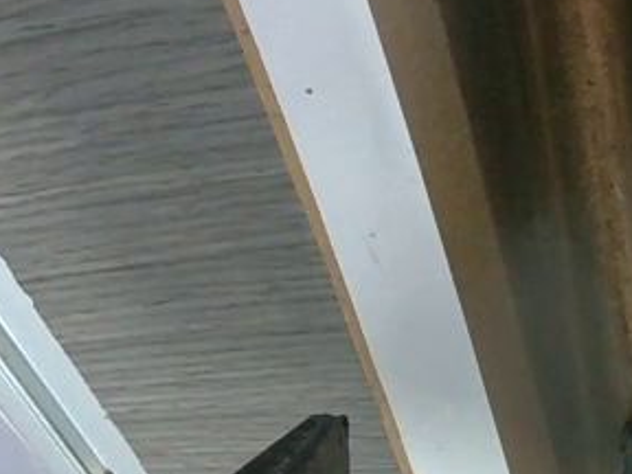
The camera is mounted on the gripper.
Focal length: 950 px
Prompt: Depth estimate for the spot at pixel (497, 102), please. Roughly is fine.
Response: 12 cm

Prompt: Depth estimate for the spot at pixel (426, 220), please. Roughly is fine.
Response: 13 cm

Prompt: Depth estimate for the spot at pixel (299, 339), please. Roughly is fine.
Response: 16 cm

